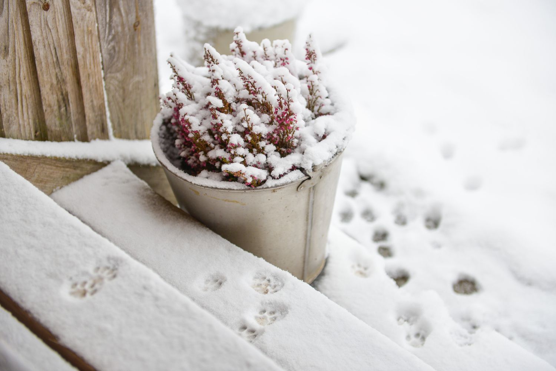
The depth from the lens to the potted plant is 68.7 centimetres.
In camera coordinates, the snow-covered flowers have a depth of 67.0 centimetres.
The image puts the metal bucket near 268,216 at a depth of 72.3 centimetres.
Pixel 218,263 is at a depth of 70.3 centimetres.
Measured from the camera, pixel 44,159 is 79.3 centimetres away.
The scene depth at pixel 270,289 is 67.7 centimetres.
